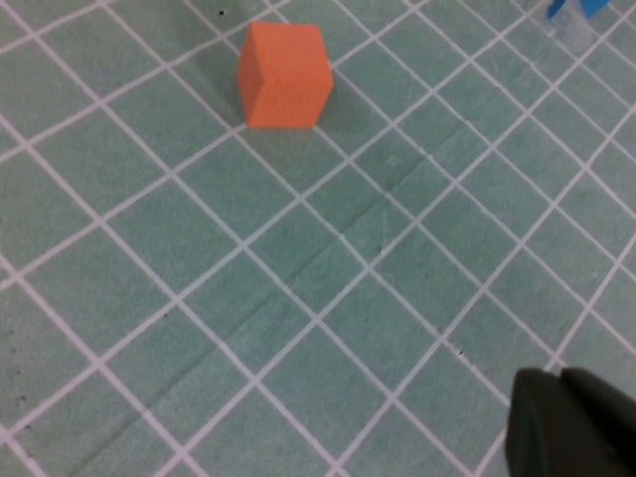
What's the depth of the point at <271, 425> in this frame?
Answer:
about 25.0 cm
Range to the point at <50, 286>?
Answer:
about 24.7 cm
Find the distance between the point at <39, 128> and the camera.
Answer:
about 27.5 cm
Does the camera see the point at <323, 120> from a shorter distance than the point at <283, 360>?
Answer:
no
need distance the point at <283, 360> to the point at <439, 194>
Answer:
about 13.4 cm
How much is the distance from the point at <50, 286> to the point at <271, 425>?
Answer:
about 10.7 cm
How big is the depth gap between the point at <439, 194> and the point at <281, 343>?
Answer:
about 6.6 cm
